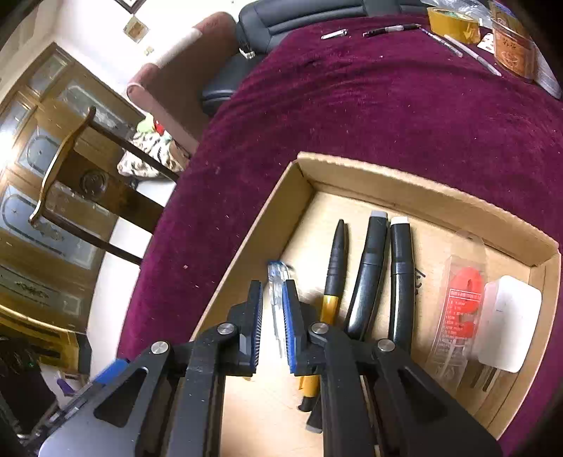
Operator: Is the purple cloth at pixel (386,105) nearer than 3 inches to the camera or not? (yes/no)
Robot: no
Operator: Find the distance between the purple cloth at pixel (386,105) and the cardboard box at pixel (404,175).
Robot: Looks like 4.7 inches.
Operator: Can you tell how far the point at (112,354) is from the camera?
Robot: Around 57.8 inches.
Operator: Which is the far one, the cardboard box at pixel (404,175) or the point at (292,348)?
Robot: The cardboard box at pixel (404,175) is further.
